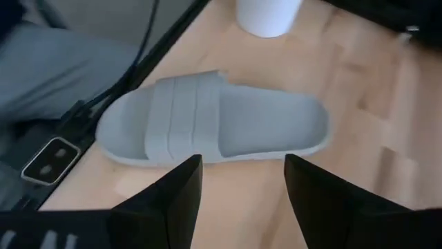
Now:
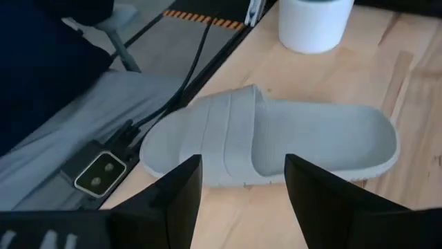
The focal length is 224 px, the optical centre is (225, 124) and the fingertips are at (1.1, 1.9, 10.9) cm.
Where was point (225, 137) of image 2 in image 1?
[193, 122]
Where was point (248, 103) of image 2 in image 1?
[213, 89]
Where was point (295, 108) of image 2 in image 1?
[252, 93]
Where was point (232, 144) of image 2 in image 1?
[200, 129]
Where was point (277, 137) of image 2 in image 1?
[237, 120]
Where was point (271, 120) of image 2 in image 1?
[231, 104]
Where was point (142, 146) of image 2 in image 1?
[98, 129]
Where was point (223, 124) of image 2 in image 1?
[190, 109]
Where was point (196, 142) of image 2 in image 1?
[163, 127]
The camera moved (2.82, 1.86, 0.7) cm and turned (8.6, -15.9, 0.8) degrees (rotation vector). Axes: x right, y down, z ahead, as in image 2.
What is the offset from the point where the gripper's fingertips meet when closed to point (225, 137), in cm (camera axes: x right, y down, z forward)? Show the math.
In image 1: (193, 122)
Lens distortion: small
With the camera's turn undone = (193, 122) rotated by (-8.6, 15.9, -0.8) degrees = (256, 156)
Disparity in x = 256 - 225 = 31 px
Pixels from centre = 256 - 225 = 31 px
Depth = (focal length × move right - pixels from centre × move ahead) / disparity = (224 × 2.82 - 31 × 0.7) / 31 = (631.68 - 21.7) / 31 = 609.98 / 31 = 19.7 cm
Right of the camera = (x - centre x) × depth / focal length = (225 - 225) × 19.7 / 224 = 0.0 cm
Down from the camera = (y - centre y) × depth / focal length = (137 - 124) × 19.7 / 224 = 1.1 cm
Offset = (right, down, depth) - fingertips = (0.0, 1.1, 19.7) - (1.1, 1.9, 10.9) = (-1.1, -0.8, 8.8) cm
Is that point where the fingertips would close? no
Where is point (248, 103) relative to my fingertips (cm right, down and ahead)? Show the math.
In image 1: (213, 89)
Lens distortion: small
With the camera's turn undone = (213, 89) rotated by (-8.6, 15.9, -0.8) degrees = (276, 122)
Disparity in x = 276 - 248 = 28 px
Pixels from centre = 276 - 225 = 51 px
Depth = (focal length × move right - pixels from centre × move ahead) / disparity = (224 × 2.82 - 51 × 0.7) / 28 = (631.68 - 35.7) / 28 = 595.98 / 28 = 21.3 cm
Right of the camera = (x - centre x) × depth / focal length = (248 - 225) × 21.3 / 224 = 2.2 cm
Down from the camera = (y - centre y) × depth / focal length = (103 - 124) × 21.3 / 224 = -2.0 cm
Offset = (right, down, depth) - fingertips = (2.2, -2.0, 21.3) - (1.1, 1.9, 10.9) = (1.1, -3.9, 10.4) cm
Is that point where the fingertips would close? no
